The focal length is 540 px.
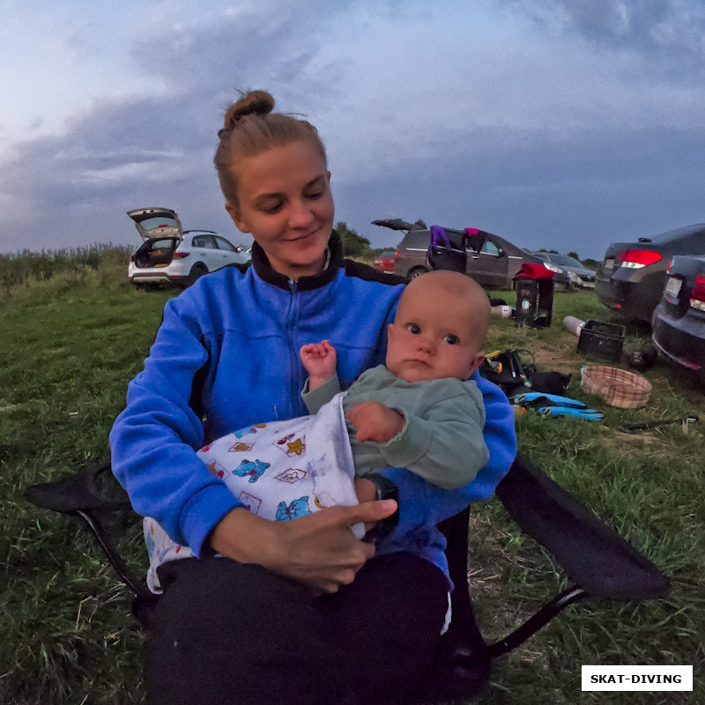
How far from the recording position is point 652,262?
672 cm

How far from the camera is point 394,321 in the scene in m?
1.53

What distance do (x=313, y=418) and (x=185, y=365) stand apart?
36cm

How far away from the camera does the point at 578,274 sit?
20672mm

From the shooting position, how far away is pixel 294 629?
96cm

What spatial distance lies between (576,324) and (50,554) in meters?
7.17

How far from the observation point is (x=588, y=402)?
183 inches

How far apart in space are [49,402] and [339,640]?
420 centimetres

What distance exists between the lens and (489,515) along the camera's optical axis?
2.69m

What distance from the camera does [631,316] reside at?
7.32 m

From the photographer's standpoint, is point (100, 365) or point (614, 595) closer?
point (614, 595)

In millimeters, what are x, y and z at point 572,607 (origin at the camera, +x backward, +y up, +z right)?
(-2057, -972, 837)

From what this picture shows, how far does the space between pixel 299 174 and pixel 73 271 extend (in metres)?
16.5

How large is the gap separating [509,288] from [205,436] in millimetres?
12653

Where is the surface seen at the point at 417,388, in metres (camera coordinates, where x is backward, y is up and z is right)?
(-1.31, -0.09, 0.16)

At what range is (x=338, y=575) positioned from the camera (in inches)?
40.8

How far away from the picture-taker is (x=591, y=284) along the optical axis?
19.7 meters

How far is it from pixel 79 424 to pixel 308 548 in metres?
3.34

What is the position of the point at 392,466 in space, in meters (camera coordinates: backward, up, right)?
(-1.20, -0.25, 0.09)

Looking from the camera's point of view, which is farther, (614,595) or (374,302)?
(374,302)

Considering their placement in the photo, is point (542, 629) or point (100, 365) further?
point (100, 365)

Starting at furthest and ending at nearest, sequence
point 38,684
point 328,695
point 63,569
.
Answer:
point 63,569 > point 38,684 > point 328,695

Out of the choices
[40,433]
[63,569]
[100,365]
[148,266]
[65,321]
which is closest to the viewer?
[63,569]
